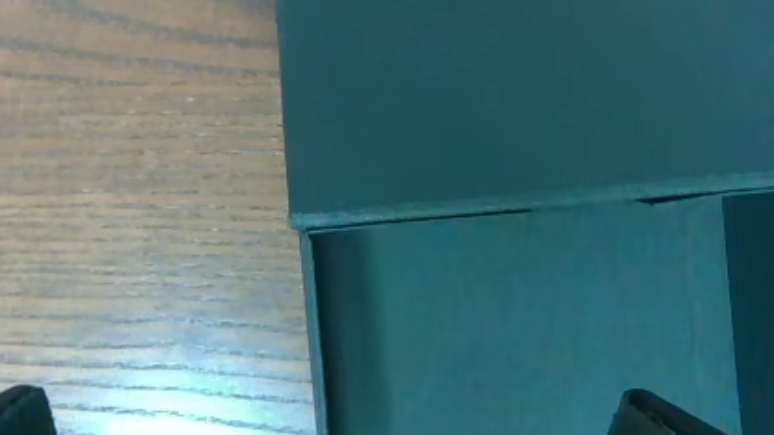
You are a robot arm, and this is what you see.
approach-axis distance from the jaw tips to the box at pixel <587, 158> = 12 cm.
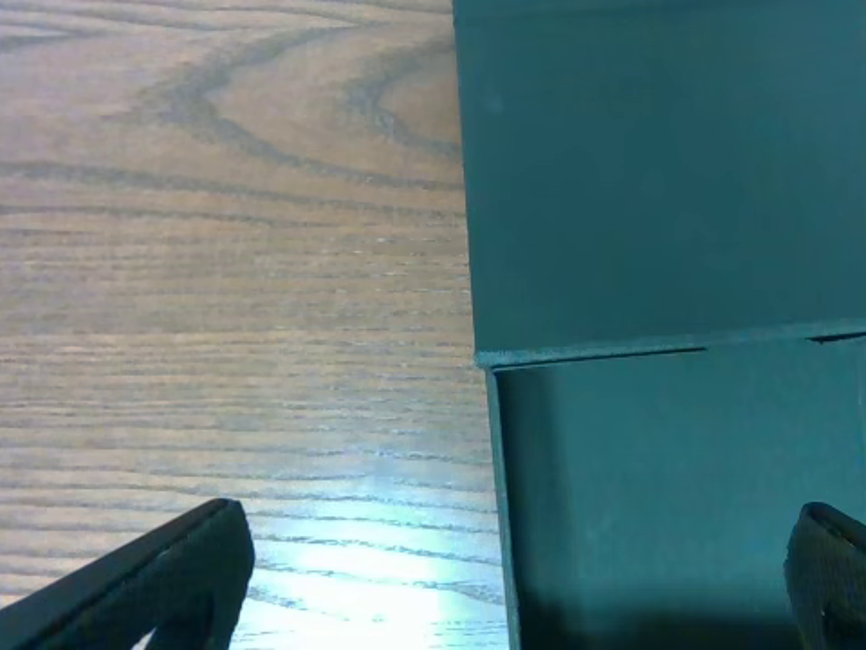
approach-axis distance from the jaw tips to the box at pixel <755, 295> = 12 cm.
